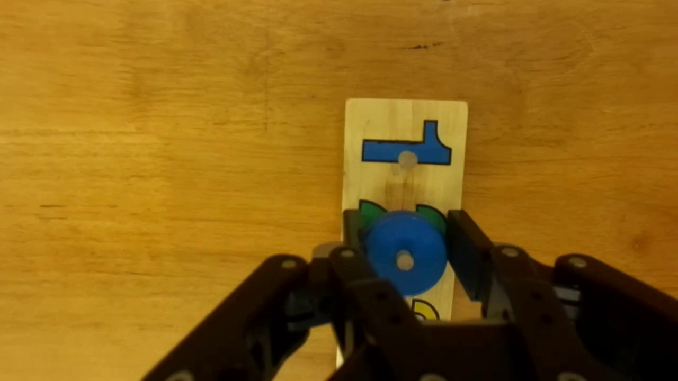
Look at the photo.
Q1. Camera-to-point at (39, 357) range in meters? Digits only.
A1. 0.212

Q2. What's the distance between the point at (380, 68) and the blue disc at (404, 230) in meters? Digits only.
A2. 0.076

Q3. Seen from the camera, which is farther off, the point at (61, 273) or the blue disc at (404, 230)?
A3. point at (61, 273)

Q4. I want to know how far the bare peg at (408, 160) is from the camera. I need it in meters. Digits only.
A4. 0.179

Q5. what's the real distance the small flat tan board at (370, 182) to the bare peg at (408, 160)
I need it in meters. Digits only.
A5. 0.020

